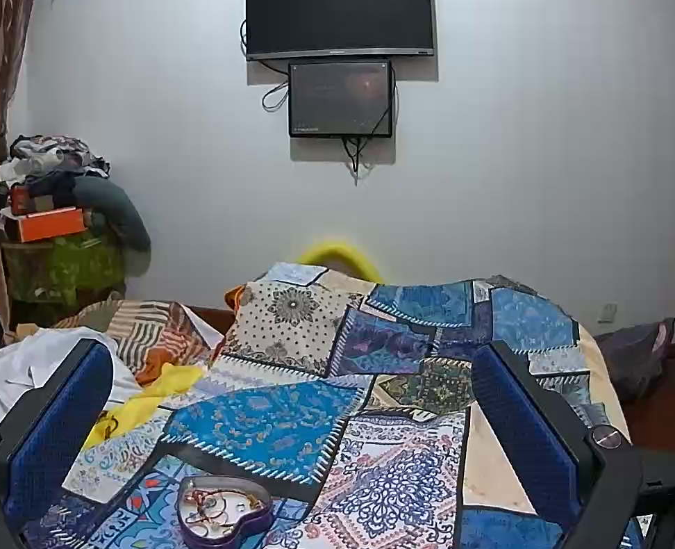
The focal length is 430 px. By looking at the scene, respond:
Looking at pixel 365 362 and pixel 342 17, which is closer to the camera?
pixel 365 362

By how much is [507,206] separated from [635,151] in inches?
25.82

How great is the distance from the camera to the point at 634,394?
1.420 metres

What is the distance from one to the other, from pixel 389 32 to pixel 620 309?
156.2 cm

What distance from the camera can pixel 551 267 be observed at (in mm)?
1657

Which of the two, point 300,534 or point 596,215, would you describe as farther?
point 596,215

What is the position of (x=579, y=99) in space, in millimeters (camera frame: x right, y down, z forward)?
(1000, -662, 1426)

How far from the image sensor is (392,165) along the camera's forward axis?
5.328 feet

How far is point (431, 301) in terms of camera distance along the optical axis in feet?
3.449

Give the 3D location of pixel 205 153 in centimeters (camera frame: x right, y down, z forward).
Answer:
(-56.0, -50.9, 171.3)

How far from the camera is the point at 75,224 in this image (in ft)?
4.826

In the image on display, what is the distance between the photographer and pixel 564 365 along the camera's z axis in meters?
0.748

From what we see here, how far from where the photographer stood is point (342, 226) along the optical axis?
1.731 metres

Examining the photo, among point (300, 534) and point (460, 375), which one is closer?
point (300, 534)

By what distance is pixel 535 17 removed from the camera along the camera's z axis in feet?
4.436

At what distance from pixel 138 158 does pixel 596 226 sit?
2052 millimetres

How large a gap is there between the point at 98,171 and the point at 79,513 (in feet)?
5.359

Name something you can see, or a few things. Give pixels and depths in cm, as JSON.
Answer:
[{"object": "quilt", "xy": [371, 461], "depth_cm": 48.8}, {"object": "tin", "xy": [222, 513], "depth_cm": 38.3}]
